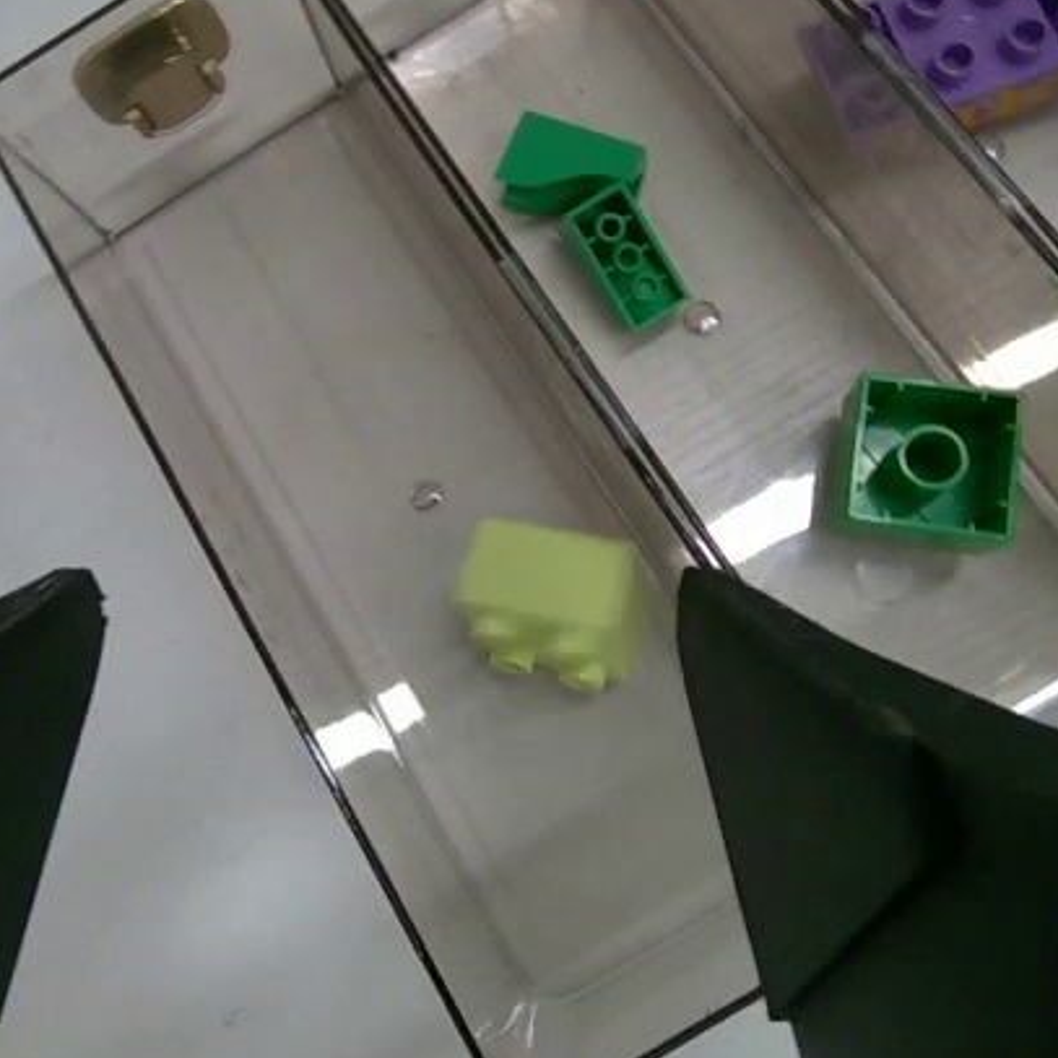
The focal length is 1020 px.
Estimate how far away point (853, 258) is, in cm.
24.1
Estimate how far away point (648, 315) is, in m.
0.240
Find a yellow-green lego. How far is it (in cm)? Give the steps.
Position in the image: (549, 596)
Opposite edges: (459, 589), (640, 623)
Apparent size = sqrt((640 - 459)**2 + (623 - 589)**2) = 184 px
Real size ~ 3.8 cm
Depth = focal length * real size / apparent size = 1020 * 3.8 / 184 = 21.1 cm
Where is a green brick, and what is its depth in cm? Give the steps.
Position in the image: (929, 451)
Opposite edges: (919, 542), (939, 382)
Apparent size = sqrt((939 - 919)**2 + (542 - 382)**2) = 161 px
Real size ~ 3.3 cm
Depth = focal length * real size / apparent size = 1020 * 3.3 / 161 = 20.9 cm
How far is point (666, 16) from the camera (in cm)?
26.2
